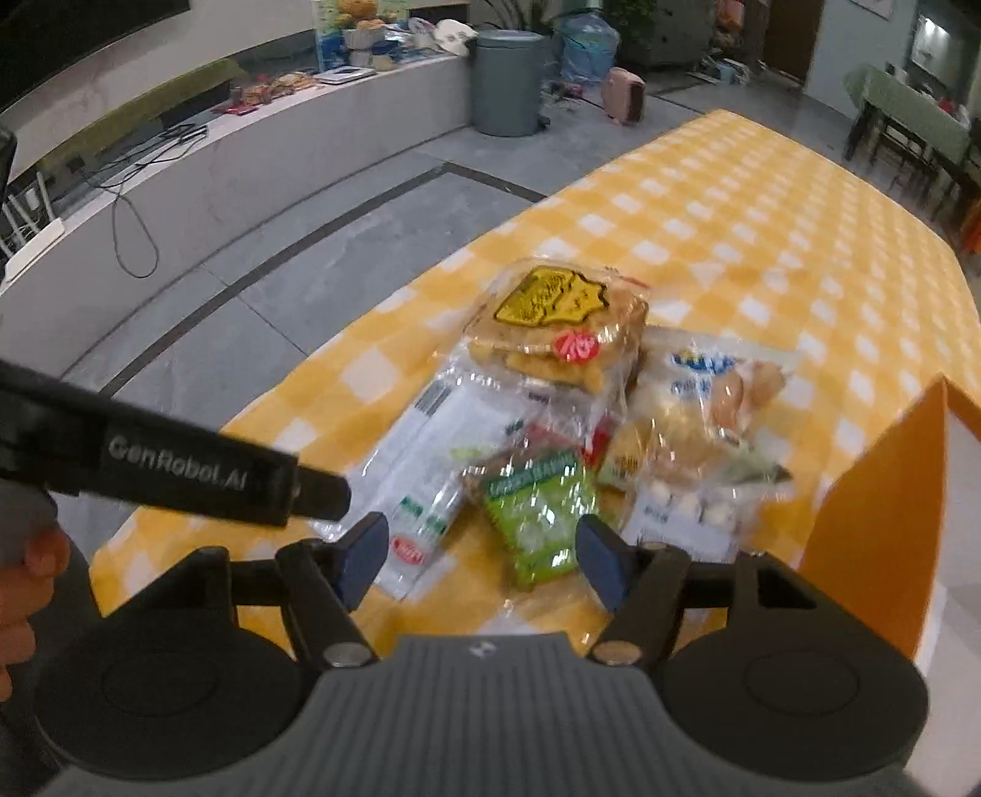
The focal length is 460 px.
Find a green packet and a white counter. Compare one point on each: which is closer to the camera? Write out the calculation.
Green packet: at (540, 515), depth ≈ 19.7 cm
White counter: at (215, 166), depth ≈ 90.0 cm
Comparison: 19.7 < 90.0
Answer: green packet
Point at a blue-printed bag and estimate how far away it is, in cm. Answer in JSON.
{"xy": [712, 393], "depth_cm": 21.1}
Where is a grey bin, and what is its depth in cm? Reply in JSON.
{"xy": [506, 80], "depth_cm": 125.3}
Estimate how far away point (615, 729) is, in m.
0.040
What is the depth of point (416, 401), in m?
0.241
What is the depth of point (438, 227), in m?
1.061
